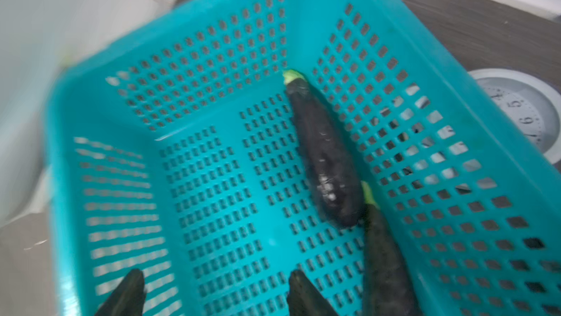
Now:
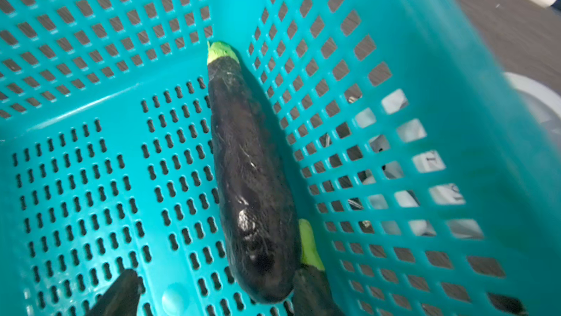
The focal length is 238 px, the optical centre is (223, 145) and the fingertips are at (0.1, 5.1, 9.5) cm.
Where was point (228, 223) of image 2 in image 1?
[311, 180]
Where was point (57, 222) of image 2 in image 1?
[192, 190]
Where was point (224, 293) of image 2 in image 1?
[309, 233]
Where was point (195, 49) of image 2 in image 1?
[275, 76]
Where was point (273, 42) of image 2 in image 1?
[333, 66]
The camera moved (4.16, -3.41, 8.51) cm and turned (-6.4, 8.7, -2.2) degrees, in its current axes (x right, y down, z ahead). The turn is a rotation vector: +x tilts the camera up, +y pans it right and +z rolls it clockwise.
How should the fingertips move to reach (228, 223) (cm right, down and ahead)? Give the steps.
Same point in image 1: (311, 180)
Lens distortion: small
Without the rotation = (311, 180) rotated by (6.4, -8.7, 2.2) degrees = (270, 155)
Shift in y = 155 - 223 = -68 px
Pixels from centre = 155 - 145 = 10 px
Depth = (focal length * move down - pixels from centre * move ahead) / shift = (238 * (-3.41) - 10 * 8.51) / (-68) = (-811.58 - 85.1) / (-68) = -896.68 / (-68) = 13.2 cm
Right of the camera ≈ 0.3 cm
Down from the camera ≈ 4.1 cm
Offset = (right, down, depth) - fingertips = (0.3, 4.1, 13.2) - (0.1, 5.1, 9.5) = (0.2, -1.0, 3.7) cm
If I closed now, would that point be between the fingertips? no
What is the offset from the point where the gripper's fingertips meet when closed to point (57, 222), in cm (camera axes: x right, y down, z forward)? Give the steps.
Same point in image 1: (192, 190)
Lens distortion: small
Without the rotation = (192, 190) rotated by (6.4, -8.7, 2.2) degrees = (154, 162)
Shift in x = 154 - 57 = 97 px
Pixels from centre = 154 - 223 = -69 px
Depth = (focal length * move right - pixels from centre * move ahead) / shift = (238 * 4.16 - (-69) * 8.51) / 97 = (990.08 - (-587.19)) / 97 = 1577.27 / 97 = 16.3 cm
Right of the camera ≈ -11.4 cm
Down from the camera ≈ 4.9 cm
Offset = (right, down, depth) - fingertips = (-11.4, 4.9, 16.3) - (0.1, 5.1, 9.5) = (-11.5, -0.2, 6.8) cm
If I closed now, would that point be between the fingertips? no
